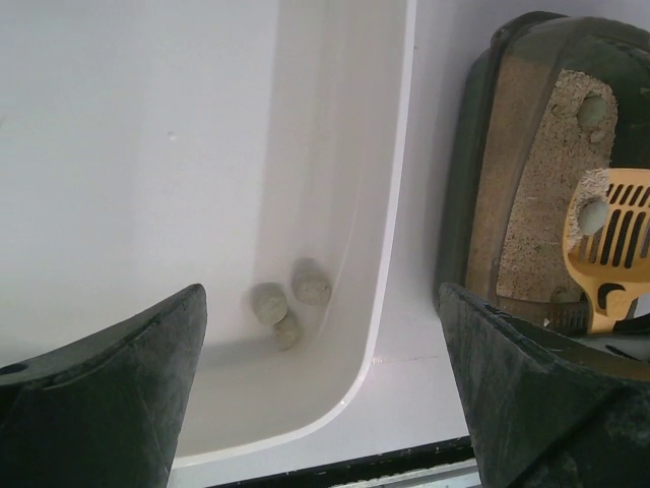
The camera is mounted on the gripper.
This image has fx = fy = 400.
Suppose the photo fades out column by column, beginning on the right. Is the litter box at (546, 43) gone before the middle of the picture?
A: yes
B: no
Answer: A
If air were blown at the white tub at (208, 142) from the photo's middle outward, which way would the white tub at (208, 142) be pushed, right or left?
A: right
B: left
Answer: B
